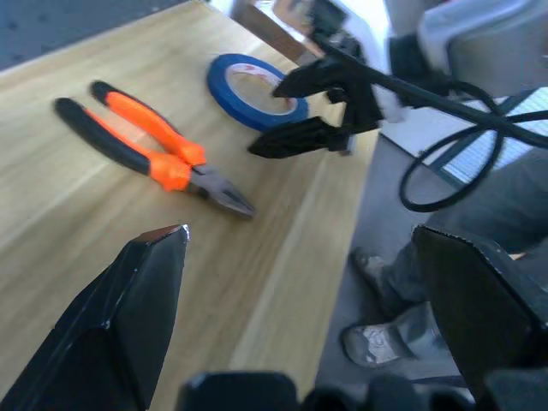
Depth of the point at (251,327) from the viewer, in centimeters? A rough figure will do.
Maybe 23cm.
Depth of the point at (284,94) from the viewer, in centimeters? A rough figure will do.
Maybe 29cm.
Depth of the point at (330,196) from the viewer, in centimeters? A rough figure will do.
Maybe 34cm.
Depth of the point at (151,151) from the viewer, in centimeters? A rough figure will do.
Maybe 24cm.
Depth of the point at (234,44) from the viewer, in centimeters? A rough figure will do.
Maybe 43cm.
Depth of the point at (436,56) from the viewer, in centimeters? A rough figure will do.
Maybe 20cm.
